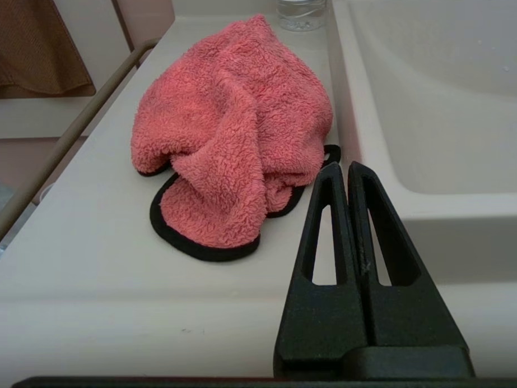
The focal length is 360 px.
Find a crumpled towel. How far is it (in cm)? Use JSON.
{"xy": [228, 130], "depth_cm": 20.9}
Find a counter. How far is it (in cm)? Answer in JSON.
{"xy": [94, 275], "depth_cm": 20.9}
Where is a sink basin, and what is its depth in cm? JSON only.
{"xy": [486, 130], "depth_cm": 41.8}
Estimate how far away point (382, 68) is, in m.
0.440
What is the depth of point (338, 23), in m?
0.353
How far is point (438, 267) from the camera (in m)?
0.188
